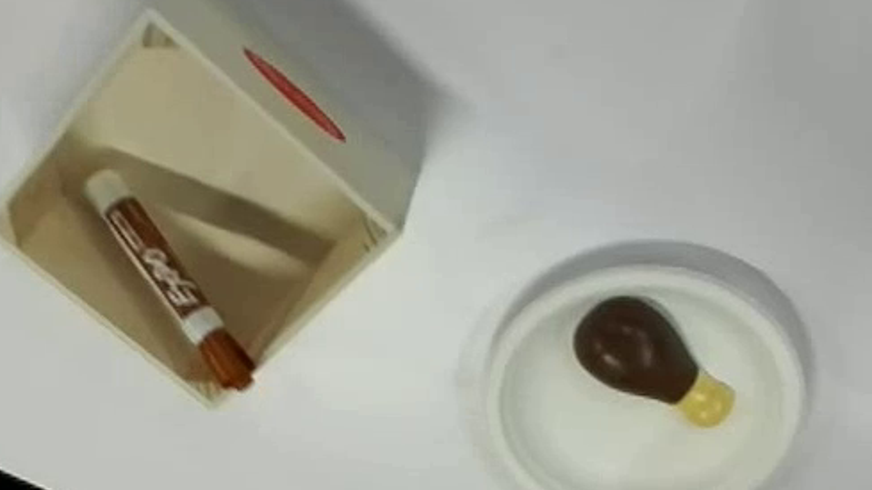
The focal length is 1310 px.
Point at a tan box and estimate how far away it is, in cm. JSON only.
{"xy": [273, 186], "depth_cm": 59.9}
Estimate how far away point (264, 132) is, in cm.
58.3
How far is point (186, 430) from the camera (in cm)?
70.2
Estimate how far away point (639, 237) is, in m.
0.592
